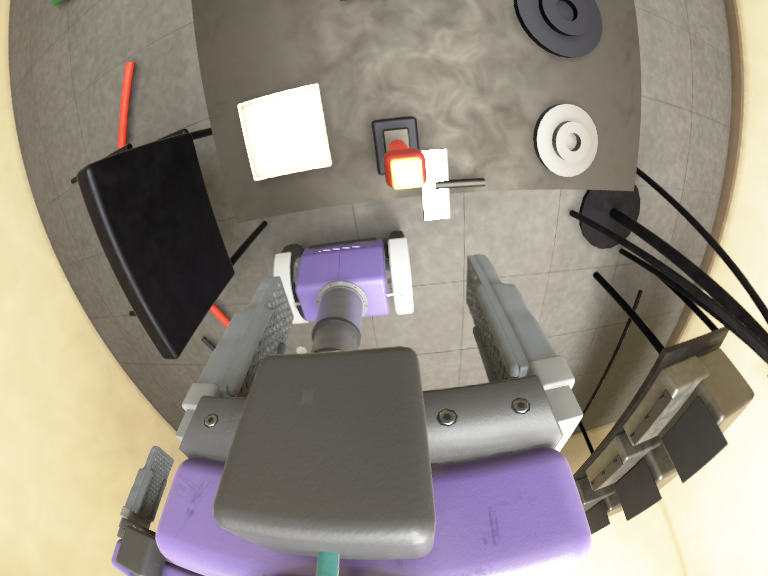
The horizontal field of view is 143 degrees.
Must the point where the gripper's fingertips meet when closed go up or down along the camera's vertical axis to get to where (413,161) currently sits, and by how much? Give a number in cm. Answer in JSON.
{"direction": "up", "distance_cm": 11.1}

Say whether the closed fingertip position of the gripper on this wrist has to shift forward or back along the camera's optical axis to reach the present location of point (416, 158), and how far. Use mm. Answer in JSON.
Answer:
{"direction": "forward", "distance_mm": 96}

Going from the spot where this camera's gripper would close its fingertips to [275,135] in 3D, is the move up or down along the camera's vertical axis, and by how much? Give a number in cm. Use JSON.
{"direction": "up", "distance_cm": 25.5}

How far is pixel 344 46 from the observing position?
1.265 ft

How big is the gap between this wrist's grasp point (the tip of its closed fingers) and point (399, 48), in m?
0.448

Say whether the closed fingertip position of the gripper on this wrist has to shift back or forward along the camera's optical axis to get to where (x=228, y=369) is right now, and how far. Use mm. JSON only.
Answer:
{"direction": "back", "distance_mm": 60}

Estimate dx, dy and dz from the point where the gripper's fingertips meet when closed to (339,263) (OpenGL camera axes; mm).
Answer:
(-167, 95, -1022)

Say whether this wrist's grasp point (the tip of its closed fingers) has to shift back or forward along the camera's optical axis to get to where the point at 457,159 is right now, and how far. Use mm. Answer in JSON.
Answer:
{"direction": "forward", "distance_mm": 335}

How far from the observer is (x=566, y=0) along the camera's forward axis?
0.955ft

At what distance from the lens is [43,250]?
1.269 m

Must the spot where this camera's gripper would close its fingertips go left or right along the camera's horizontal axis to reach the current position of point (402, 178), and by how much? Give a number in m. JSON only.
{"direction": "right", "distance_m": 0.021}

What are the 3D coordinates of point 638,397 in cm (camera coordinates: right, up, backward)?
(123.4, -53.1, -106.7)

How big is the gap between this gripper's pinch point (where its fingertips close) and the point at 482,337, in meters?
0.060

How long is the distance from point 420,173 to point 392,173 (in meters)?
0.025

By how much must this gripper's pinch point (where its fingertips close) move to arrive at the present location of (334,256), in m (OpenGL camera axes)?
(-0.192, 0.125, -1.049)

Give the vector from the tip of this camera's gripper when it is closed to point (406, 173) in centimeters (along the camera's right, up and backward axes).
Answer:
(2.5, 10.2, -10.2)

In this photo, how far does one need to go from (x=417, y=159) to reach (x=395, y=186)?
1.25 inches

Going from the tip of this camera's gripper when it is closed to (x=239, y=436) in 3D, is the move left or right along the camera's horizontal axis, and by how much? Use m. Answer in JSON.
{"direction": "left", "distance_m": 0.018}

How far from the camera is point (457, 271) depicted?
1.518 meters

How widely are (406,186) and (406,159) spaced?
0.082ft
